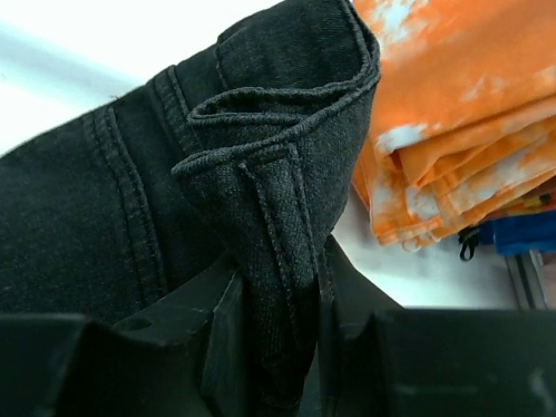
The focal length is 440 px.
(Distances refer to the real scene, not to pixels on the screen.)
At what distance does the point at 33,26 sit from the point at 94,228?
205 mm

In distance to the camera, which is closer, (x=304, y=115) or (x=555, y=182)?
(x=304, y=115)

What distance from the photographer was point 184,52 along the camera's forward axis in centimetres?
39.0

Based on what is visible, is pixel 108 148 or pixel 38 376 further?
pixel 108 148

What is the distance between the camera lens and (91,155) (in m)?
0.183

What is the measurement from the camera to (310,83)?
0.132 metres

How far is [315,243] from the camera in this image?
0.372 feet

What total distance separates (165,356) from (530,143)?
0.329 m

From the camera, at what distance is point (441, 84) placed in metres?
0.325

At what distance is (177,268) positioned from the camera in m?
0.162

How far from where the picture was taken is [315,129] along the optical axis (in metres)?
0.110

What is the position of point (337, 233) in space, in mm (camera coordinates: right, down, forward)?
(59, 25, 432)

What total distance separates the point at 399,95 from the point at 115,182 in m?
0.255

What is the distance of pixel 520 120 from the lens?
0.287m

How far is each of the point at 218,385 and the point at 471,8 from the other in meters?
0.346

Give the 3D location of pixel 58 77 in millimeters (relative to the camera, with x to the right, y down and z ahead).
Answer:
(-150, -90, 303)

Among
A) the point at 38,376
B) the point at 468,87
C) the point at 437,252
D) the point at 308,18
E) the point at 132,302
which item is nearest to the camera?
the point at 38,376

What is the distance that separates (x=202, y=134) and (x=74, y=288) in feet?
0.353

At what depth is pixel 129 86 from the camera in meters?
0.339

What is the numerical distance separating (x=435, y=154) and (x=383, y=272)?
0.171 meters

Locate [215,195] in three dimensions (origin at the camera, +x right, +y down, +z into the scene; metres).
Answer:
(-0.015, -0.003, 0.105)

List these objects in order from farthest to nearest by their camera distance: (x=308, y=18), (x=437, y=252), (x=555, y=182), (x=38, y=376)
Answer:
(x=437, y=252), (x=555, y=182), (x=308, y=18), (x=38, y=376)

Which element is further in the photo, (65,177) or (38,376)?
(65,177)
